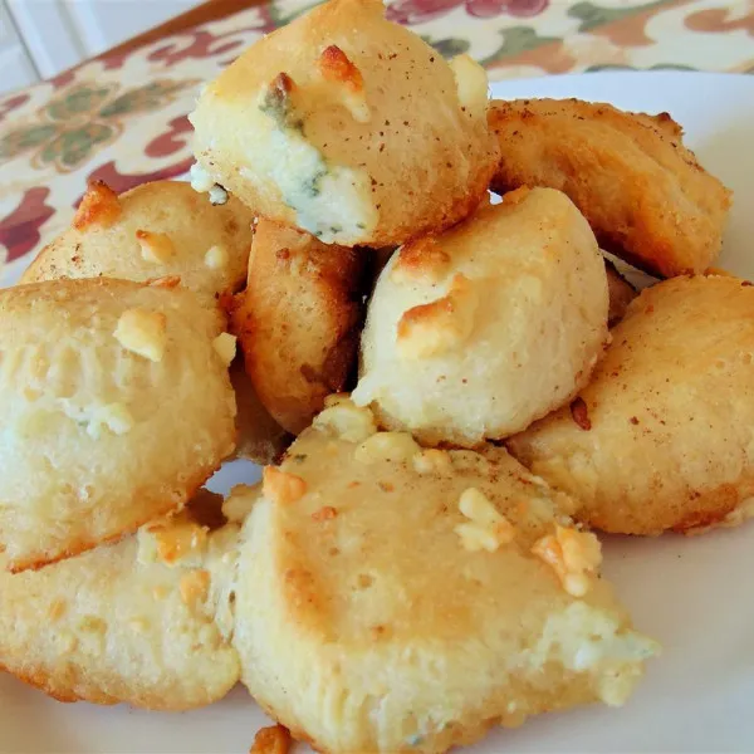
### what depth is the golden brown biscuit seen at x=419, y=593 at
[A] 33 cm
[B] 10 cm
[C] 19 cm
C

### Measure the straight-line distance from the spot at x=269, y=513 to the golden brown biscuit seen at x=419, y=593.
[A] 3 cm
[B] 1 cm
A

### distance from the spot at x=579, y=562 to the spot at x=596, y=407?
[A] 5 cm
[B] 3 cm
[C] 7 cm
B

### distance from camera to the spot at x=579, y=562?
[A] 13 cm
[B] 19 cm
B

